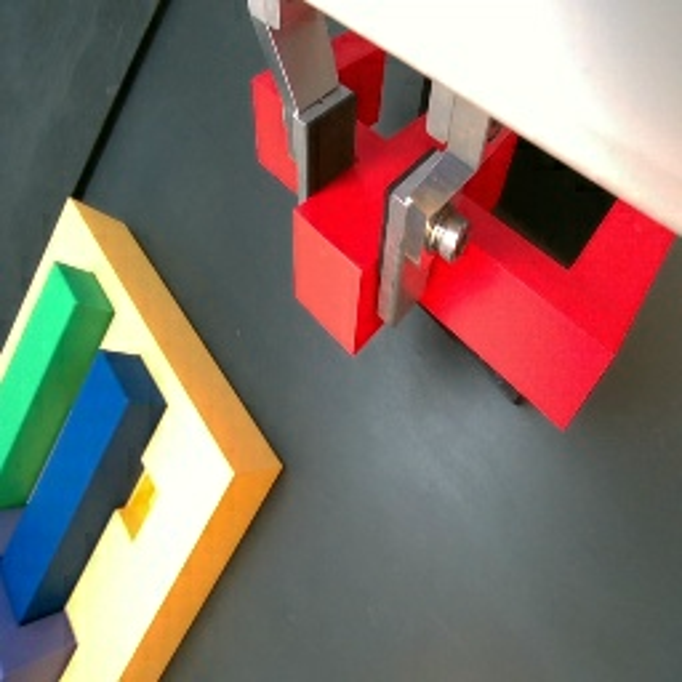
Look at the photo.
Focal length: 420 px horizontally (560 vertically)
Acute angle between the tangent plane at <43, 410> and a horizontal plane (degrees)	88°
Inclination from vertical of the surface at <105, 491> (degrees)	0°
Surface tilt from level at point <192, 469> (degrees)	1°
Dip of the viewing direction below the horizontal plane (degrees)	64°
